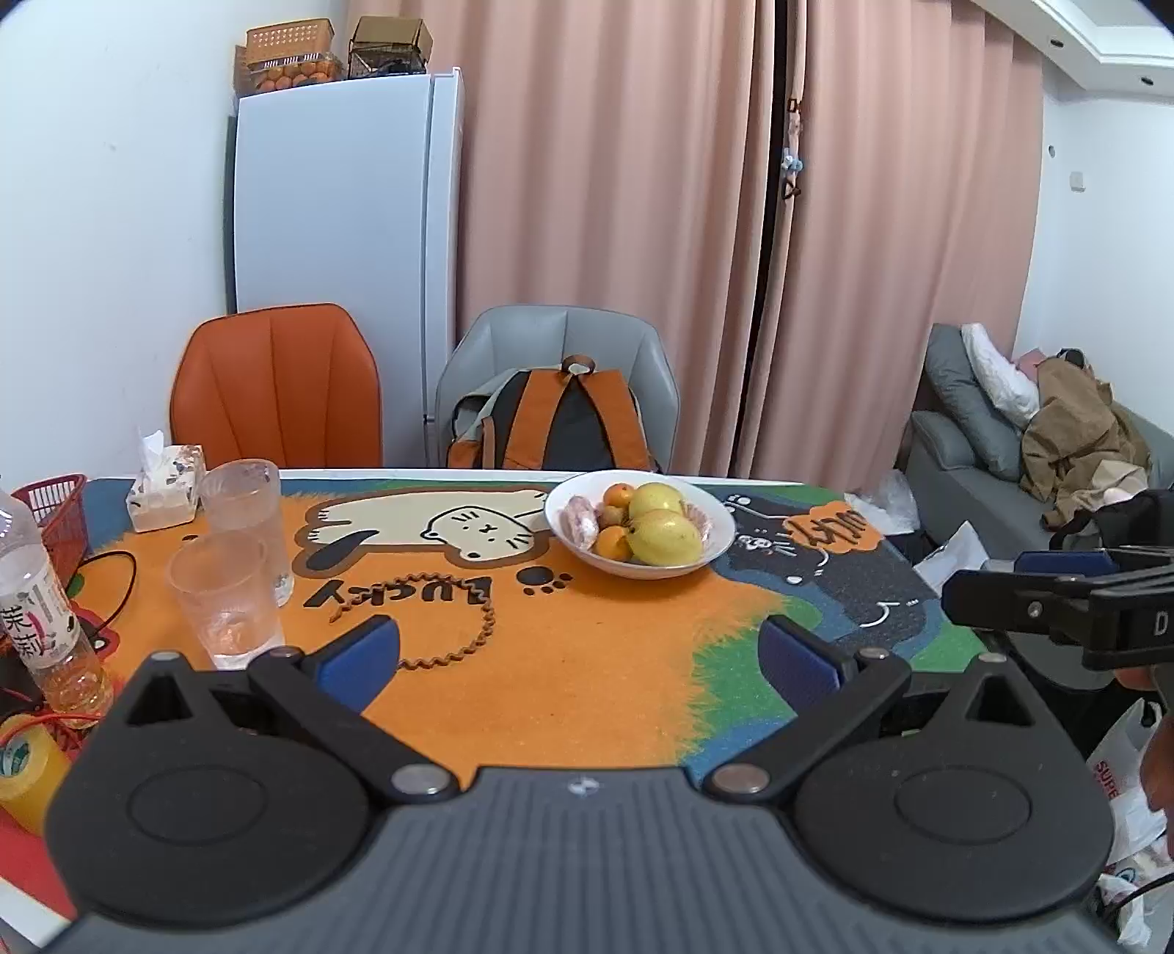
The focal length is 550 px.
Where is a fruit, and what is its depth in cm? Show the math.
Location: (662, 538)
Edges: (626, 537), (700, 537)
Apparent size = 700 - 626 = 74 px
Real size ≈ 7.3 cm
Depth = focal length × real size / apparent size = 550 × 7.3 / 74 = 54.3 cm
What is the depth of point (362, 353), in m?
1.117
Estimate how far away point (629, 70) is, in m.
1.347
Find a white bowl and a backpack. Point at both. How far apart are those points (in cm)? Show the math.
White bowl: pixel (588, 485), depth ≈ 65.9 cm
Backpack: pixel (532, 419), depth ≈ 98.4 cm
Difference in the image plane ≈ 15.6 cm
Depth difference = 98.4 - 65.9 = 32.5 cm
Distance = √(difference in the image plane² + depth difference²) = √(15.6² + 32.5²) = 36.1 cm
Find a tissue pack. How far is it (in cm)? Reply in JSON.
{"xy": [165, 498], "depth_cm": 52.5}
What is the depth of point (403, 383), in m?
1.262
